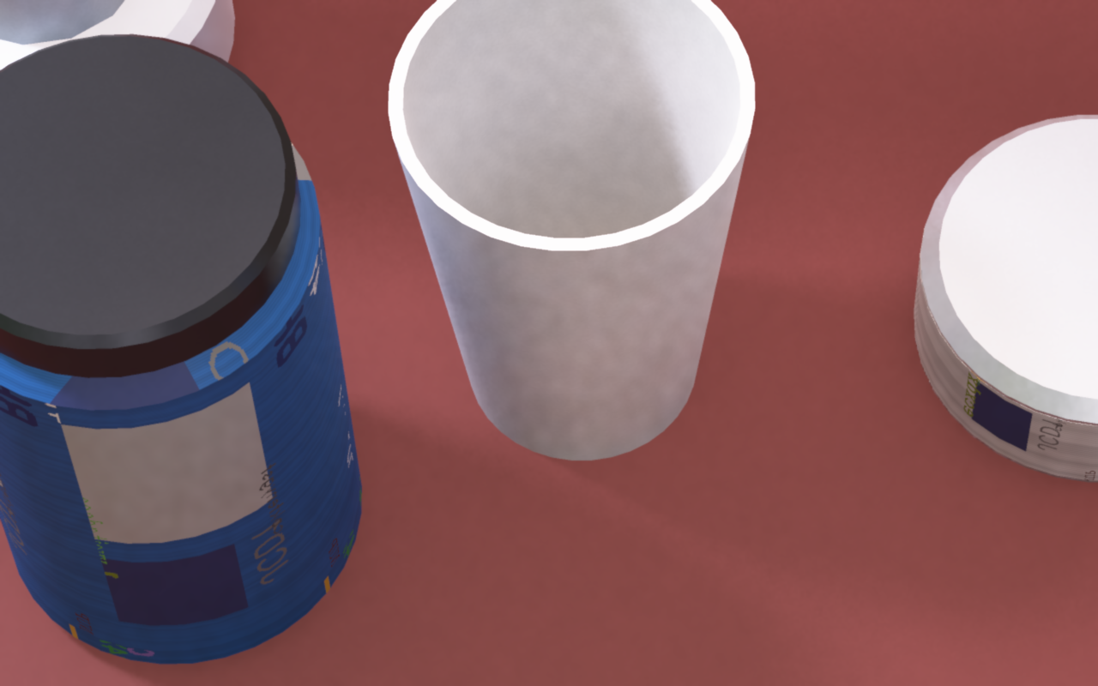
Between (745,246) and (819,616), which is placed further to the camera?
(745,246)

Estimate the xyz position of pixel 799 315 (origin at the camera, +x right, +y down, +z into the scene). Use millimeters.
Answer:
(60, -6, 856)

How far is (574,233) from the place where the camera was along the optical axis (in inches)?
33.47

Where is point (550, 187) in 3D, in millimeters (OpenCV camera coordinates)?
(0, -36, 835)

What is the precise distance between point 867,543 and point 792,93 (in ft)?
0.420

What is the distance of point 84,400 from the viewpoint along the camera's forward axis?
708mm

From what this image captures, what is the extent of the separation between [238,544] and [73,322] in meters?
0.090

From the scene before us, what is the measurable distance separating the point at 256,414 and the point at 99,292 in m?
0.049

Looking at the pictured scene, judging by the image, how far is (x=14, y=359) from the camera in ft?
2.328

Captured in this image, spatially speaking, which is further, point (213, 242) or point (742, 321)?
point (742, 321)

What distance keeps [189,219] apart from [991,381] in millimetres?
202

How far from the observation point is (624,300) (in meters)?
0.763

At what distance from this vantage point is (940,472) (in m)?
0.832

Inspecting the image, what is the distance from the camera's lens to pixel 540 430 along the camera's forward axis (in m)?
0.825

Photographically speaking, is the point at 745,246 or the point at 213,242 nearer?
the point at 213,242

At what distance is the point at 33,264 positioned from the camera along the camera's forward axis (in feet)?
2.305

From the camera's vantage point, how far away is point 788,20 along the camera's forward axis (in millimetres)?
901

